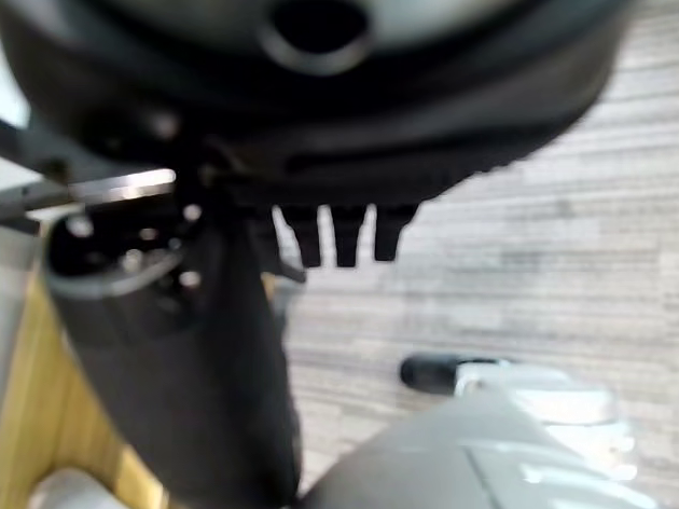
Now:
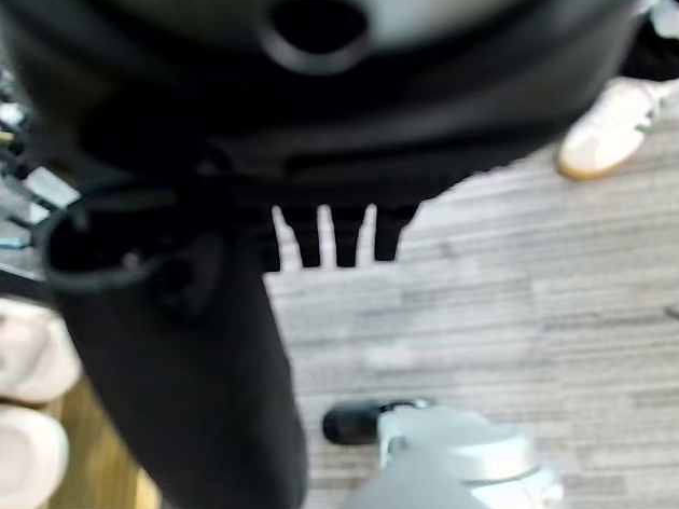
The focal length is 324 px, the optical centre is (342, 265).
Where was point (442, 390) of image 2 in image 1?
[530, 354]
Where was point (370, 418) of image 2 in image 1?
[448, 370]
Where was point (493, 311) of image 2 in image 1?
[606, 281]
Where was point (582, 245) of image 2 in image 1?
out of view
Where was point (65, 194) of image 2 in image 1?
hidden
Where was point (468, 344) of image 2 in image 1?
[569, 313]
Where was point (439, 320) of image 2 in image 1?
[539, 285]
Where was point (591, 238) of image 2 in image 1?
out of view
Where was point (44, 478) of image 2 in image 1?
hidden
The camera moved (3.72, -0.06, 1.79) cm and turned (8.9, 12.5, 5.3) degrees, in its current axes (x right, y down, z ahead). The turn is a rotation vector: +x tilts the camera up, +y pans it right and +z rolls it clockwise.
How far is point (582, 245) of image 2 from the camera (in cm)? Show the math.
Match in image 1: out of view, so can't triangulate
Depth by eye ≈ 51.8 cm
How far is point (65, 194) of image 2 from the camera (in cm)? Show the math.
Match in image 1: hidden, so can't triangulate
Depth by eye ≈ 75.7 cm
